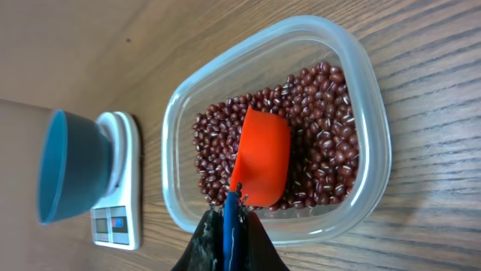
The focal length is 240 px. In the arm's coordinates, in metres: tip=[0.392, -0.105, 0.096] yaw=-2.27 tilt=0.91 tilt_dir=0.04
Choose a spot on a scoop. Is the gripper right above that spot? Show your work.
Scoop: pixel (261, 165)
Spot straight below the gripper: (316, 209)
Gap right in the picture ≈ -0.017 m
Gap up in the picture ≈ 0.025 m
Picture right, in the arm's axes = (cos(yaw), sin(yaw)) = (cos(-2.27), sin(-2.27)) = (-0.644, -0.765)
Picture up, in the arm's axes = (-sin(yaw), cos(yaw)) = (0.765, -0.644)
Move = gap right · picture right + gap up · picture up = -0.017 · (-0.644, -0.765) + 0.025 · (0.765, -0.644) = (0.030, -0.003) m
Target = tip + move = (0.392, -0.105) + (0.030, -0.003) = (0.422, -0.108) m
Distance to move = √(0.030² + (-0.003)²) = 0.030 m
Lined up (within 0.02 m)? 0.030 ≥ 0.02, so no
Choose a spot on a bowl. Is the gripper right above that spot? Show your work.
Bowl: pixel (304, 40)
Spot straight below the gripper: (316, 209)
Gap right in the picture ≈ 0.012 m (measured parallel to the ground, though from here the point appears left of the landing spot)
Gap up in the picture ≈ 0.093 m
Picture right, in the arm's axes = (cos(yaw), sin(yaw)) = (cos(-2.27), sin(-2.27)) = (-0.644, -0.765)
Picture up, in the arm's axes = (-sin(yaw), cos(yaw)) = (0.765, -0.644)
Move = gap right · picture right + gap up · picture up = 0.012 · (-0.644, -0.765) + 0.093 · (0.765, -0.644) = (0.063, -0.069) m
Target = tip + move = (0.392, -0.105) + (0.063, -0.069) = (0.455, -0.174) m
Distance to move = √(0.063² + (-0.069)²) = 0.093 m
Lined up (within 0.02 m)? 0.093 ≥ 0.02, so no
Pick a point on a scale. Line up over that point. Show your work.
Scale: pixel (116, 211)
Spot straight below the gripper: (316, 209)
Gap right in the picture ≈ -0.334 m
Gap up in the picture ≈ -0.030 m
Picture right, in the arm's axes = (cos(yaw), sin(yaw)) = (cos(-2.27), sin(-2.27)) = (-0.644, -0.765)
Picture up, in the arm's axes = (-sin(yaw), cos(yaw)) = (0.765, -0.644)
Move = gap right · picture right + gap up · picture up = -0.334 · (-0.644, -0.765) + (-0.030) · (0.765, -0.644) = (0.192, 0.275) m
Target = tip + move = (0.392, -0.105) + (0.192, 0.275) = (0.584, 0.170) m
Distance to move = √(0.192² + 0.275²) = 0.335 m
Lined up before moving (within 0.02 m)? 0.335 ≥ 0.02, so no
